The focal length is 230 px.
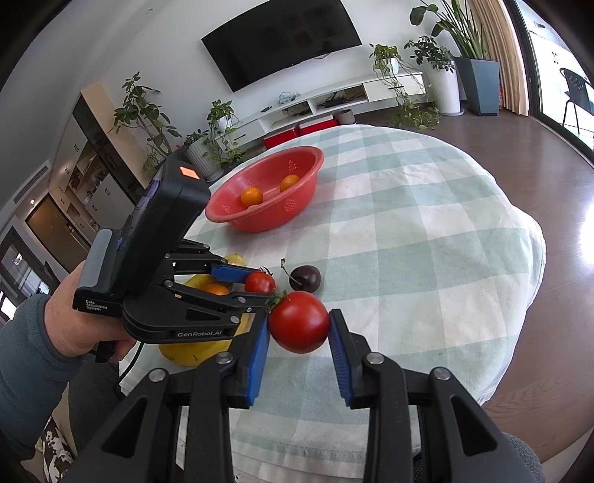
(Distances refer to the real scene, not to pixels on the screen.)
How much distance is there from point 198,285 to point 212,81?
7.960ft

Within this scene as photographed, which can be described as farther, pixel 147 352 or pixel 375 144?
pixel 375 144

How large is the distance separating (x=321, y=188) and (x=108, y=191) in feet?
12.59

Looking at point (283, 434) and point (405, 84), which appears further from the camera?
point (405, 84)

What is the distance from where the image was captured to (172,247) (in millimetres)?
109

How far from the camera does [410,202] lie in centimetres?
23.6

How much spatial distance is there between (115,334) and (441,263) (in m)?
0.26

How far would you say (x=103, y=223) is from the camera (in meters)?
3.06

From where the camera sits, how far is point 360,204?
0.884ft

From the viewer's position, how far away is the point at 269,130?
1.90 m

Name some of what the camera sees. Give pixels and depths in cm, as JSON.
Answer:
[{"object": "larger tomato", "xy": [299, 321], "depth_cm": 10.4}, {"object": "small tomato", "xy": [260, 282], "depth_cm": 21.6}]

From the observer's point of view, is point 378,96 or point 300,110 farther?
point 300,110

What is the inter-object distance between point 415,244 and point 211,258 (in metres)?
0.20

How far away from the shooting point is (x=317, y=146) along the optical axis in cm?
46.9

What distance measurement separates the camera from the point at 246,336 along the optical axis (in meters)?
0.10

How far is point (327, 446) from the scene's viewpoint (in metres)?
0.11

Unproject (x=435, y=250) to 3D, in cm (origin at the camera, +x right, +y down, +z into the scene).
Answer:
(12.7, -0.7, 18.2)

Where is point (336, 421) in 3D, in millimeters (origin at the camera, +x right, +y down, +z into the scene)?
(26, 112, 125)
